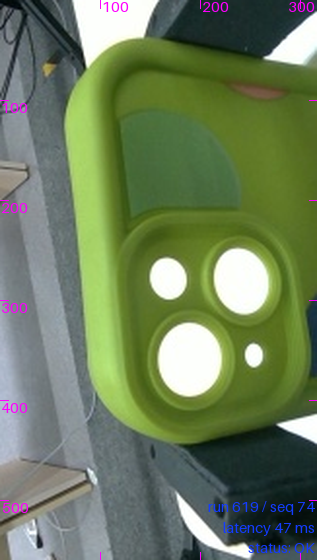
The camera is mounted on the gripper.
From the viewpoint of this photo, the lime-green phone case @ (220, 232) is 8.2 centimetres away.
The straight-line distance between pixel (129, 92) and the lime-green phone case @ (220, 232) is 3.1 centimetres.
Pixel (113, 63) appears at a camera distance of 7.6 centimetres.
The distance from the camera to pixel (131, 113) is 7.8 centimetres.
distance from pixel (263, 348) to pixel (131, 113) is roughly 5.2 centimetres
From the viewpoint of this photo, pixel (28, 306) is 175.7 centimetres away.
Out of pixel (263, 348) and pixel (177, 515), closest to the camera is pixel (263, 348).
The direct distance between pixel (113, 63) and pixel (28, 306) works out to 177.4 centimetres.
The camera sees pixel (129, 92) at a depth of 7.8 centimetres.
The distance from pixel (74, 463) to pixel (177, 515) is 52.2 centimetres.
